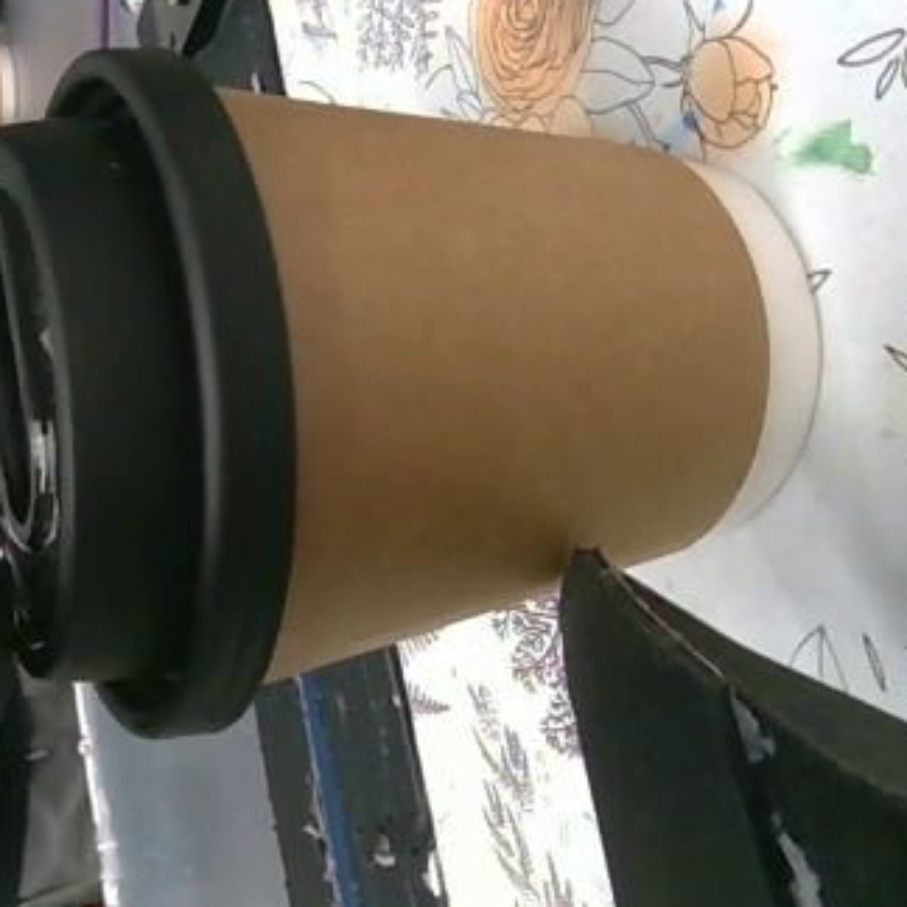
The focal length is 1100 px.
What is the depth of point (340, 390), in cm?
11.6
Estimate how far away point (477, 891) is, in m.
0.266
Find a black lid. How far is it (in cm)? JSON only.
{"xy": [96, 228], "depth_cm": 11.4}
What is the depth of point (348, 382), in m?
0.116
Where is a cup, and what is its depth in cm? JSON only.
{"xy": [320, 368], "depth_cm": 11.4}
